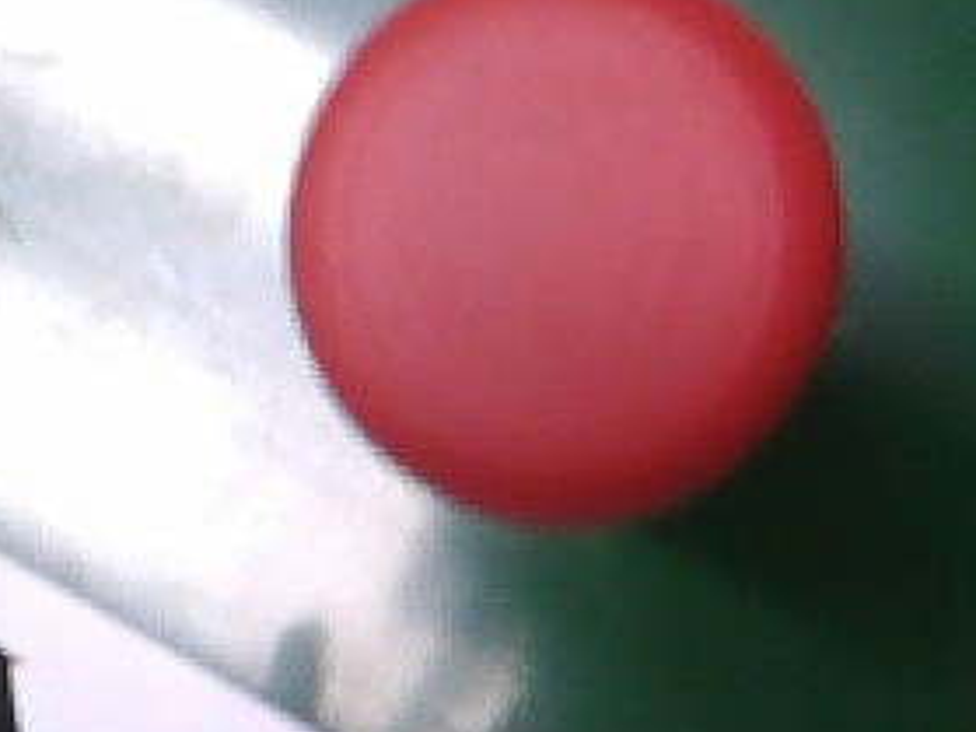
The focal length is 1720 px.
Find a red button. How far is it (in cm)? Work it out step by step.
Location: (568, 208)
Endpoints: (331, 91), (805, 376)
Apparent span = sqrt((805 - 331)**2 + (376 - 91)**2) = 553 px
Physical span ~ 3.3 cm
Distance = focal length * physical span / apparent span = 1720 * 3.3 / 553 = 10.3 cm
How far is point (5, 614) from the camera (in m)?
0.265
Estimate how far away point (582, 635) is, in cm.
18.8
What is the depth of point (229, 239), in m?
0.193
